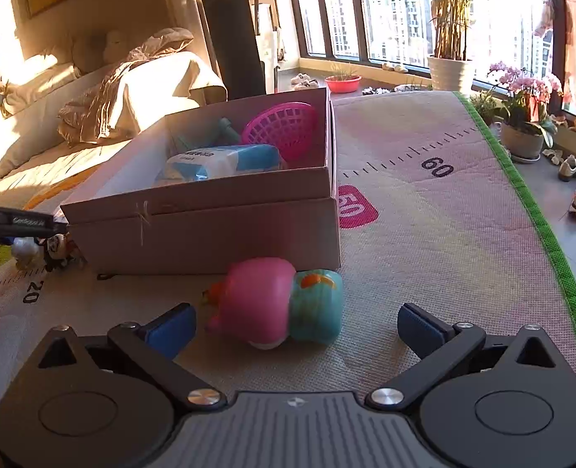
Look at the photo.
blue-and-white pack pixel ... column 225, row 161
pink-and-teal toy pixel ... column 277, row 302
